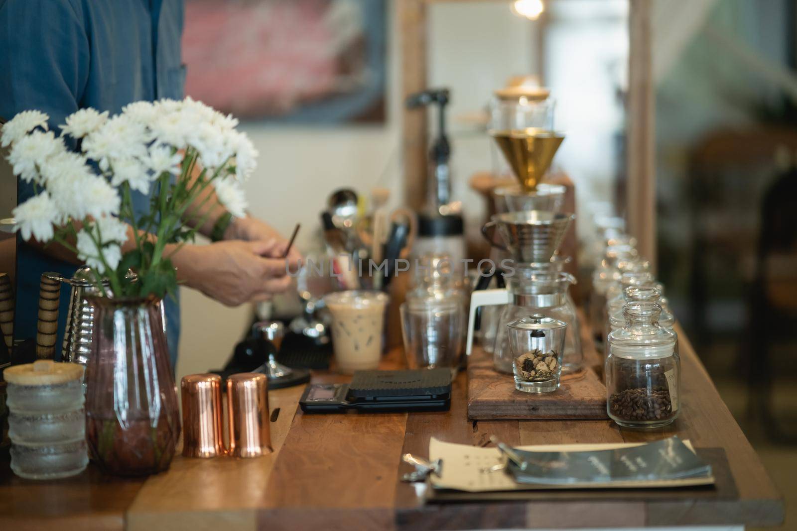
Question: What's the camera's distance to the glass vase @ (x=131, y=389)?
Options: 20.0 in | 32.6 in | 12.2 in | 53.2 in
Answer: 53.2 in

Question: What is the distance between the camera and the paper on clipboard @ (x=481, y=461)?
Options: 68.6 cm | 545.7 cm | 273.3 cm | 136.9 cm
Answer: 136.9 cm

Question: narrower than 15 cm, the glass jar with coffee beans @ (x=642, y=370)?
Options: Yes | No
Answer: Yes

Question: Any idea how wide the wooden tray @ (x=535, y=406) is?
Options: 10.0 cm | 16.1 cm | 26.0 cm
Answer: 16.1 cm

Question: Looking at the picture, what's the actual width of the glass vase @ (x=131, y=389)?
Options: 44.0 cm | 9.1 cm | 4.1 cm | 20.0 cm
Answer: 9.1 cm

